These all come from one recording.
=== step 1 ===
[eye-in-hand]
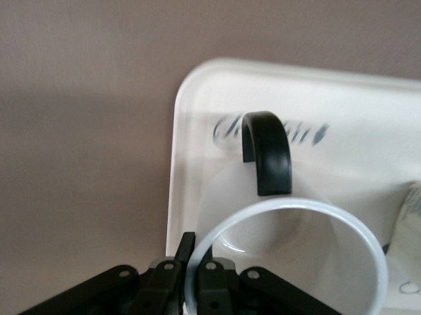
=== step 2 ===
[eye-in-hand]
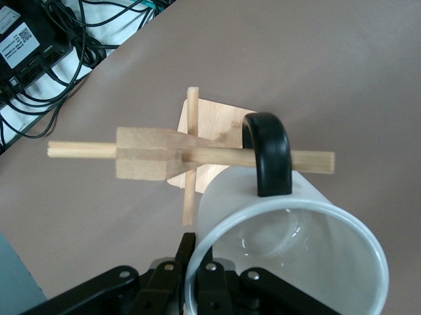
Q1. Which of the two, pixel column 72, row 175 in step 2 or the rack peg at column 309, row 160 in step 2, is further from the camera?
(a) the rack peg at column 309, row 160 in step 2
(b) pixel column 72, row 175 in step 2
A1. (b)

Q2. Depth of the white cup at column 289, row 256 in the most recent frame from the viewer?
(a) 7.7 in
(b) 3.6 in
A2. (a)

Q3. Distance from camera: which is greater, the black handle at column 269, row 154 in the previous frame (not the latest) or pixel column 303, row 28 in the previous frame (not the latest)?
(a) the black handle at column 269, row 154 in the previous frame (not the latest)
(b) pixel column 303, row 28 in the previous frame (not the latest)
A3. (b)

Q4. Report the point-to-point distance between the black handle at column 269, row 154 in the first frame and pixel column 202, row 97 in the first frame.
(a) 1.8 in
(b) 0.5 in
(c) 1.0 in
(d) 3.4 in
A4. (d)

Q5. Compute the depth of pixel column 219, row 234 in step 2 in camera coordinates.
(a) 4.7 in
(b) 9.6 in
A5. (a)

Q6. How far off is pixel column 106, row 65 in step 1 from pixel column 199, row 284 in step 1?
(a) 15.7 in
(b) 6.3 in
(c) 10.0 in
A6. (b)

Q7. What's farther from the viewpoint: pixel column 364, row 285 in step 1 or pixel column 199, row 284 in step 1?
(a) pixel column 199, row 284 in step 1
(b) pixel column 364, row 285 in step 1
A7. (b)

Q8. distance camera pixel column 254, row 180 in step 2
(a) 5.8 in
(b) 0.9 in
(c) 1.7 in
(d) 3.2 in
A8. (a)

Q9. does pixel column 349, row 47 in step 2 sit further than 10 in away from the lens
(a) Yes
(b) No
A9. (a)

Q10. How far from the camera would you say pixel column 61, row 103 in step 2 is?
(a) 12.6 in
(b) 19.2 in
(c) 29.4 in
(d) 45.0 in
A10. (b)

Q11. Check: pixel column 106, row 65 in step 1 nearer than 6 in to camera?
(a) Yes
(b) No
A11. (b)

